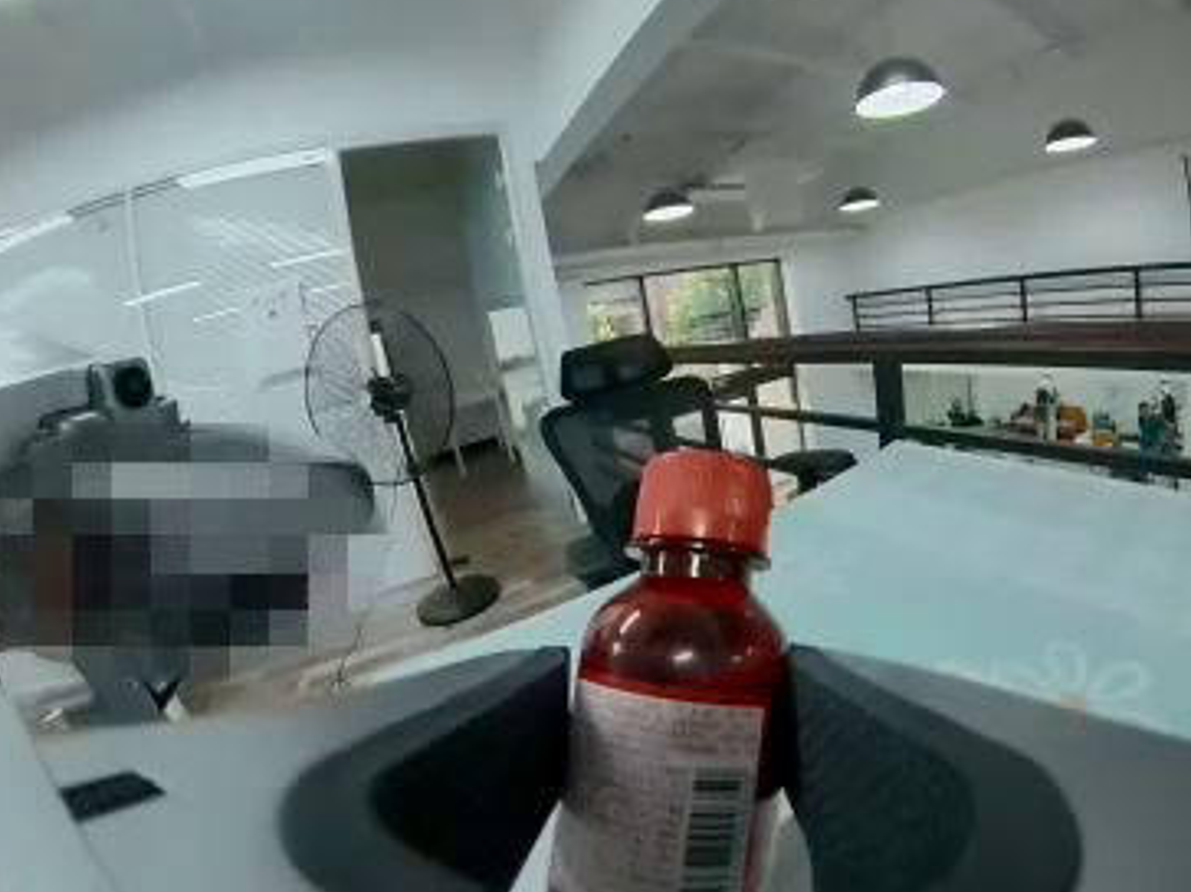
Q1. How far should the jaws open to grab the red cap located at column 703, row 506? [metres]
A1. roughly 0.019 metres

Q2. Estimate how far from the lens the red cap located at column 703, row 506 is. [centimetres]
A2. roughly 10.2 centimetres

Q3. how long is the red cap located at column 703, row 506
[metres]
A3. roughly 0.028 metres

